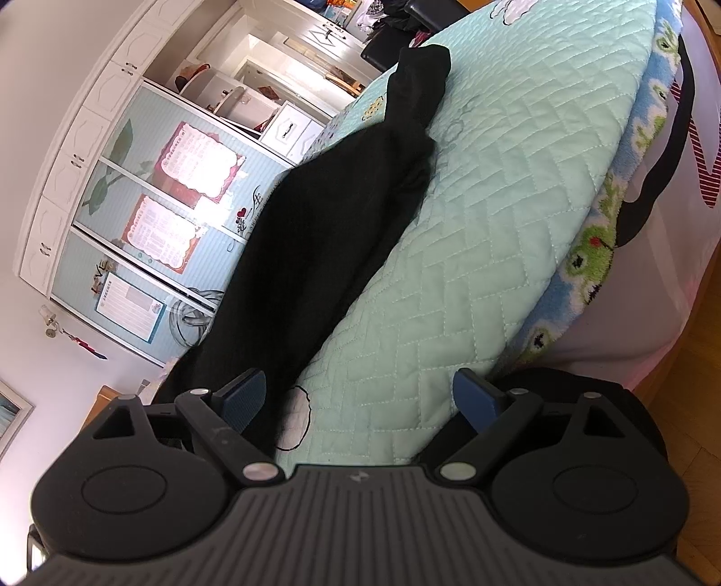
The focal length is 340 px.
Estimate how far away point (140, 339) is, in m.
2.607
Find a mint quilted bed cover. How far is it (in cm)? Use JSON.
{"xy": [495, 203], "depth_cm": 18.5}
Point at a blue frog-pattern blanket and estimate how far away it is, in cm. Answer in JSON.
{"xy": [599, 239], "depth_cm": 14.9}
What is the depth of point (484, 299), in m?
0.168
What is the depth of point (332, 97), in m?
3.341
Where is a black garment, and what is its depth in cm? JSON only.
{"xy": [334, 216], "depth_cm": 26.9}
